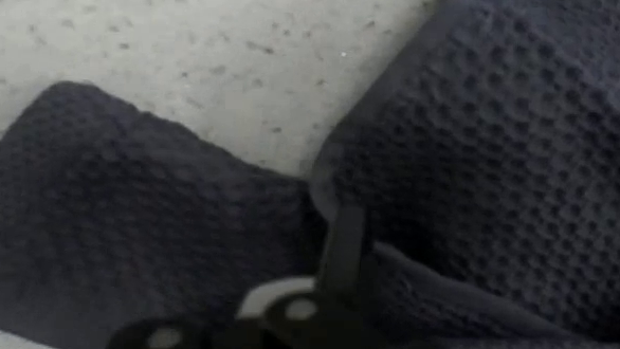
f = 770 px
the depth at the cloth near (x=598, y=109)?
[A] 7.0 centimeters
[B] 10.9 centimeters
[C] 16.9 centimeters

[C]

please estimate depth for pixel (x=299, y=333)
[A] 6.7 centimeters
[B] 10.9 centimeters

[B]

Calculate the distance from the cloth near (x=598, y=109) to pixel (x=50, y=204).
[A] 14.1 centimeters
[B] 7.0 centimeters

[A]

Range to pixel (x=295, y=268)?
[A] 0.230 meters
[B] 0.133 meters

[A]

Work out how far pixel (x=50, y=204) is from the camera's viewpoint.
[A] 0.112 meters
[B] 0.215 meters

[B]

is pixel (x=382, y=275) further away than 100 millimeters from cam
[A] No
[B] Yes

[B]

